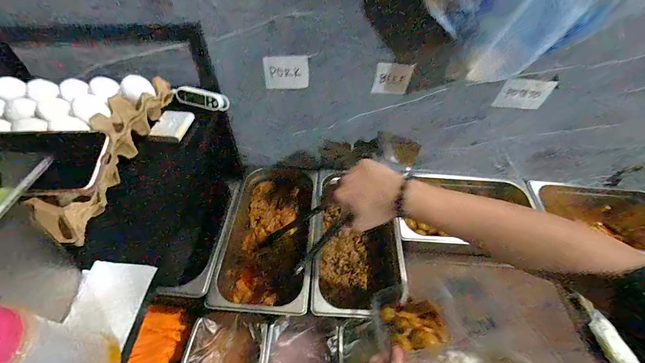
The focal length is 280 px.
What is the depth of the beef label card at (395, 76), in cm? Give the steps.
Endpoints: (371, 93), (415, 64)
True span ≈ 9.2 cm
Span in the image = √((415 - 371)² + (93 - 64)²) = 53 px
Depth = focal length × true span / span in the image = 280 × 9.2 / 53 = 48.6 cm
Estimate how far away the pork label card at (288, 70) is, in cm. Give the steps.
Endpoints: (263, 72), (309, 72)
True span ≈ 7.9 cm
Span in the image = 309 - 263 = 46 px
Depth = focal length × true span / span in the image = 280 × 7.9 / 46 = 48.1 cm
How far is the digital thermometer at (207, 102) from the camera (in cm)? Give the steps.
Endpoints: (172, 91), (229, 105)
True span ≈ 10.0 cm
Span in the image = √((229 - 172)² + (105 - 91)²) = 59 px
Depth = focal length × true span / span in the image = 280 × 10.0 / 59 = 47.5 cm
